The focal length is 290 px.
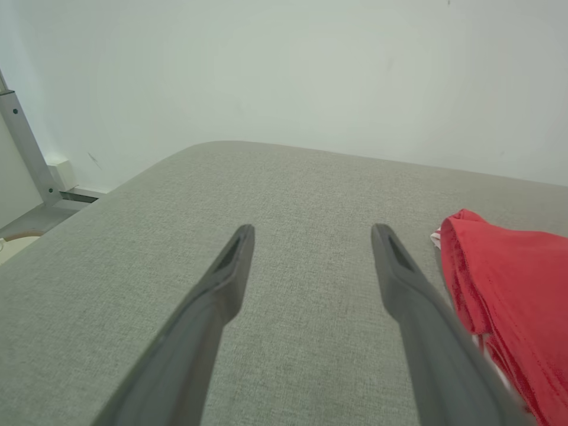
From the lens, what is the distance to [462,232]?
0.228m

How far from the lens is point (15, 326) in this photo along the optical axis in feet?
0.711

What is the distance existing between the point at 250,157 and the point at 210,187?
0.371 feet

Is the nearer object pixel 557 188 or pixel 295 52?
pixel 557 188

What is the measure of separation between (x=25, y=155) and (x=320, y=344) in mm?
930

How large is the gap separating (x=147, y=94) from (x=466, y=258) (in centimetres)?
76.8

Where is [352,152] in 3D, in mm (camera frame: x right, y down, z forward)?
(160, -138, 655)

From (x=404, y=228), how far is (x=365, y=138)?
0.396m

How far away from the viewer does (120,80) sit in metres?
0.727

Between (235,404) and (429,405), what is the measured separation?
0.482 ft

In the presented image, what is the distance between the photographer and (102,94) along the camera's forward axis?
0.759 meters

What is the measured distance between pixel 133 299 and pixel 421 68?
0.607 m

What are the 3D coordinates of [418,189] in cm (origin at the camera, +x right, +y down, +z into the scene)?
(17.6, -3.2, 36.3)

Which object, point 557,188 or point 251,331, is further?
point 557,188

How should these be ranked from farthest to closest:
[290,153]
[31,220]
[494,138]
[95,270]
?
[31,220], [494,138], [290,153], [95,270]

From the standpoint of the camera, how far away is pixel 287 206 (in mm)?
326

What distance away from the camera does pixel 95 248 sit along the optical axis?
286 mm

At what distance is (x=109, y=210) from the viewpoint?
1.123 ft

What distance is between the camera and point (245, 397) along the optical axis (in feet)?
0.560

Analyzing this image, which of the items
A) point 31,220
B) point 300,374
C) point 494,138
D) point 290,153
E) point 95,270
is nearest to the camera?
point 300,374

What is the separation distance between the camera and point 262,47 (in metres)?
0.606

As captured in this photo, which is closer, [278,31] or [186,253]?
[186,253]

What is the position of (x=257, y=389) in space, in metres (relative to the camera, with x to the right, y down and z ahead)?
(-0.017, 0.110, 0.175)
